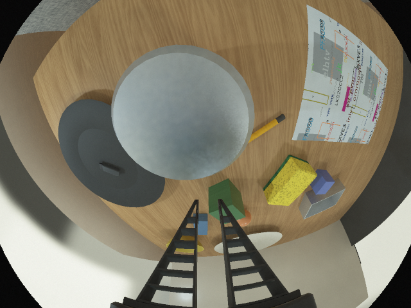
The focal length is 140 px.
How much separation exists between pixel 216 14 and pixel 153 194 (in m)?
0.293

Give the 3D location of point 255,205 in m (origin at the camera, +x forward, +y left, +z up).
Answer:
(0.289, -0.115, -0.118)

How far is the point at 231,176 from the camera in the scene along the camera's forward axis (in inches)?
9.15

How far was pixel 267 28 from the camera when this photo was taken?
3.99 inches

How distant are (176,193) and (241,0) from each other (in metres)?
0.319

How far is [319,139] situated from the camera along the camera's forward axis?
18.6 centimetres

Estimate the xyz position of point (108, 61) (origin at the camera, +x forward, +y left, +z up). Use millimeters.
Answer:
(121, 124, 118)

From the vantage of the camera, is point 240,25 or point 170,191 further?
point 170,191

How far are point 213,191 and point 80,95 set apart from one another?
0.901 ft

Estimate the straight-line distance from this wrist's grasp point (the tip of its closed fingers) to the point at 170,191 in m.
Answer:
0.139

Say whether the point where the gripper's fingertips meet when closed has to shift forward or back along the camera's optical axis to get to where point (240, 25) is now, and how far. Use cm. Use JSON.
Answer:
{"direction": "back", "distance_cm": 3.3}

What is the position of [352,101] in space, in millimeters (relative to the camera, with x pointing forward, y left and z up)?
(137, -263, 94)

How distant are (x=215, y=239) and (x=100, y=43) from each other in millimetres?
555

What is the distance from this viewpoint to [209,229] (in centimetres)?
36.2

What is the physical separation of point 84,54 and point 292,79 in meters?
0.286

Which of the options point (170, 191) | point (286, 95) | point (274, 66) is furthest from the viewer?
point (170, 191)

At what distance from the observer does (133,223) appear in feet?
1.180

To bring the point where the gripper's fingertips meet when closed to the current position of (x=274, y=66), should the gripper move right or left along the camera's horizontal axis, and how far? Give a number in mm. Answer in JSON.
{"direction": "right", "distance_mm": 80}

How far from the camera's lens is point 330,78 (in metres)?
0.124

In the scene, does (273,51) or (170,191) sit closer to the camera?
(273,51)

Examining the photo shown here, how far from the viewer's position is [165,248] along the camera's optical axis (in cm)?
51.1

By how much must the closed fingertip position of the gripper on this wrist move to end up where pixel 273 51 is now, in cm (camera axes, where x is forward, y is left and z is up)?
(-1.9, -7.6, 16.8)

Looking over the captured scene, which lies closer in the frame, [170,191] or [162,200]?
[170,191]

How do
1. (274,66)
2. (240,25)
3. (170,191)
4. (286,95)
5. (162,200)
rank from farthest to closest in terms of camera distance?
1. (162,200)
2. (170,191)
3. (286,95)
4. (274,66)
5. (240,25)

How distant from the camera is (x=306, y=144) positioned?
0.633 ft

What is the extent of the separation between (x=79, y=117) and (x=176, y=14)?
0.199 m

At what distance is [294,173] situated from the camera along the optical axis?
18.2cm
